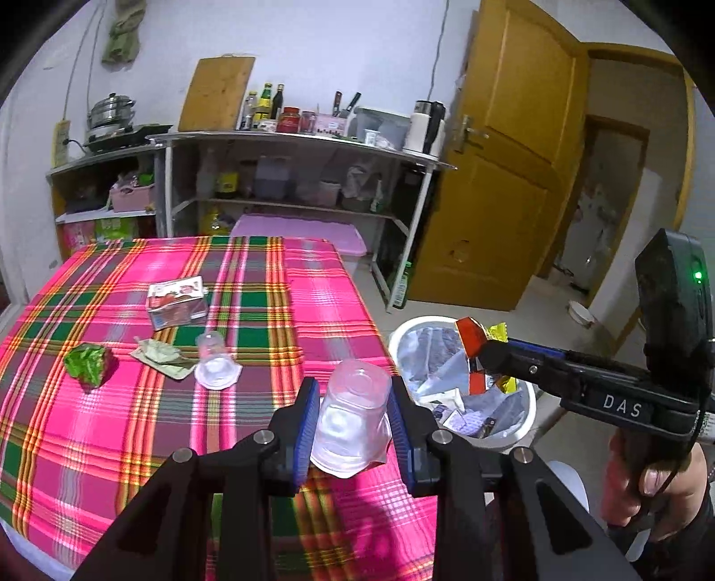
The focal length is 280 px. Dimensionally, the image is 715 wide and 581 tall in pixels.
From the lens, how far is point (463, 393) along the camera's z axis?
0.46m

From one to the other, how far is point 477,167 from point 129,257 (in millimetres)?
1318

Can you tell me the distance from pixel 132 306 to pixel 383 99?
1.42 metres

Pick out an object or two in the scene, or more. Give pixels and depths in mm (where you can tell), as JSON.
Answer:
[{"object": "plaid tablecloth", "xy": [134, 425], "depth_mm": 167}, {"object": "small carton", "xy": [178, 302], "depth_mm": 261}, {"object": "crumpled green wrapper", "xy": [88, 364]}, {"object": "clear plastic cup", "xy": [353, 425]}, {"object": "pale torn packet", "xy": [161, 358], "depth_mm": 226}, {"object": "white trash bin", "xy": [400, 333], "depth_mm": 389}]

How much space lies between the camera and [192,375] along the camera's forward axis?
23.0 cm

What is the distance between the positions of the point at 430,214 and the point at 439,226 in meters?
0.08

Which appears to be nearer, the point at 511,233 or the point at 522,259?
the point at 511,233

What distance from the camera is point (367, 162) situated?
107.0cm

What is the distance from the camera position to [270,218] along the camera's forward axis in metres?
1.17

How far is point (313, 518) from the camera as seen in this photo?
6.00 inches

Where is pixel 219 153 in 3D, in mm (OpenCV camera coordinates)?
(-616, -725, 990)

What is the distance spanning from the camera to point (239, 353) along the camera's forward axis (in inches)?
10.62

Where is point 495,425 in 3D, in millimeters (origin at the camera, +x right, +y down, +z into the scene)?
(235, 188, 386)

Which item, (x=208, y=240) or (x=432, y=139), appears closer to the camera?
(x=208, y=240)

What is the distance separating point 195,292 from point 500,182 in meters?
1.36

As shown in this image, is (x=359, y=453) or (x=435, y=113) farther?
(x=435, y=113)

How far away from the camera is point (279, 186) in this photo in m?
1.14

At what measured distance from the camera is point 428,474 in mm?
67
